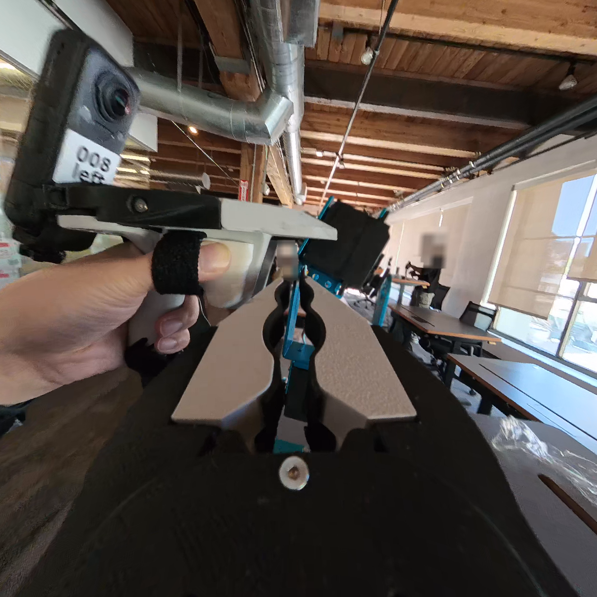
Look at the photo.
Query: Say whether the surface at x=482, y=288 sits closer to the lens than the surface at x=121, y=48 does. Return JSON.
Result: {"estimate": false}
Query: What distance separates the surface at x=498, y=240 from the camera (feet)? Return JSON.
Result: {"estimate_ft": 14.2}
Query: Tell me if the surface at x=398, y=48 is nearer to the camera than 6 feet. Return JSON.
Result: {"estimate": false}
Query: The surface at x=88, y=98 or the surface at x=262, y=101, which one's closer? Return JSON.
Result: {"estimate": "surface at x=88, y=98"}
Query: What's the as-the-crow-flies distance from the surface at x=498, y=240 to the surface at x=121, y=48 (feet)? Return JSON.
Result: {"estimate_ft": 19.1}
